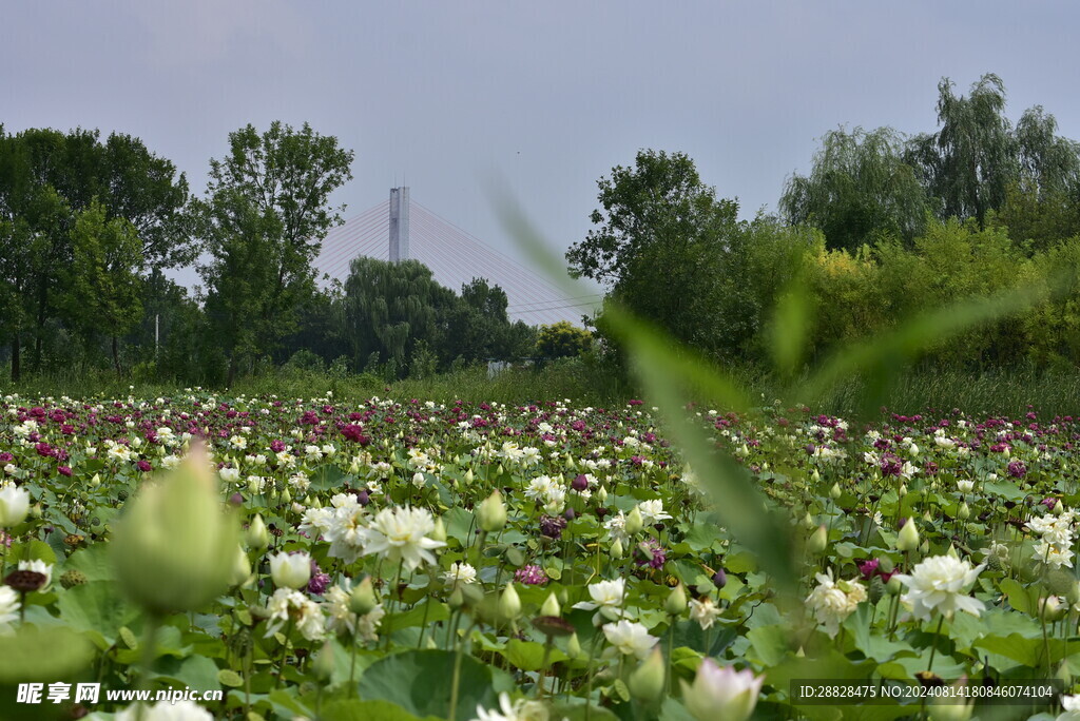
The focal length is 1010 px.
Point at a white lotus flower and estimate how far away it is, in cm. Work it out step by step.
Pixel: (941, 587)
Endpoints: (901, 596), (975, 582)
Apparent size = sqrt((975 - 901)**2 + (596 - 582)**2) = 75 px
True size ~ 16.0 cm
Distance = focal length * true size / apparent size = 1010 * 16.0 / 75 = 215.5 cm
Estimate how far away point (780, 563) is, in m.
0.938
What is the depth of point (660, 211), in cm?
163.4
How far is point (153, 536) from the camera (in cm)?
101.7
